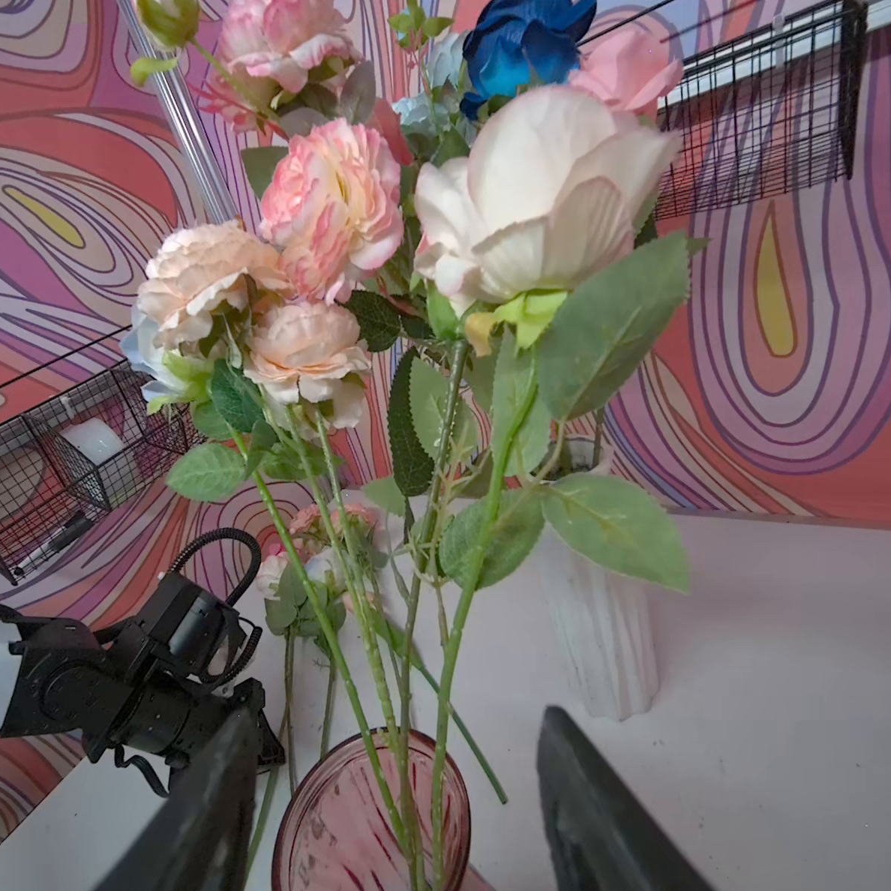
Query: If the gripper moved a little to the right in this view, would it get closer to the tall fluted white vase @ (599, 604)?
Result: yes
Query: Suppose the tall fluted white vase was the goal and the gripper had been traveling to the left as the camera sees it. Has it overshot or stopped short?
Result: overshot
